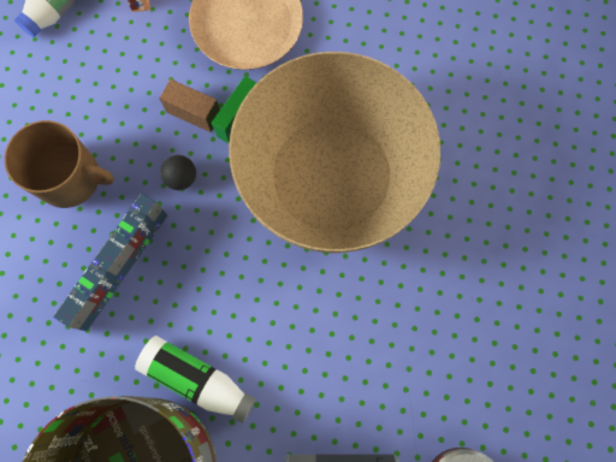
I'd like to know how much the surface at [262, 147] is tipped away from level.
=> Approximately 54°
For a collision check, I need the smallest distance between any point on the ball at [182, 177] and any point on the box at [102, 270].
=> Approximately 2.7 cm
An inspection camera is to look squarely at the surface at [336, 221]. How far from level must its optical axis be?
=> Approximately 90°
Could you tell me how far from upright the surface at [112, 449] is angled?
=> Approximately 90°
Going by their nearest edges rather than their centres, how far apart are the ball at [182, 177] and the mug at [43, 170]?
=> Approximately 5.3 cm
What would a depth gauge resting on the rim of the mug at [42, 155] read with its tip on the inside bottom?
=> Approximately 6.8 cm
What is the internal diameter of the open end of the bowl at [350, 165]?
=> Approximately 22.6 cm
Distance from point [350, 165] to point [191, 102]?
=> Approximately 20.6 cm
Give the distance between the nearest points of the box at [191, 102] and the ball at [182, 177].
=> Approximately 4.7 cm
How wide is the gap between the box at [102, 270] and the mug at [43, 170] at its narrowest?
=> Approximately 4.5 cm
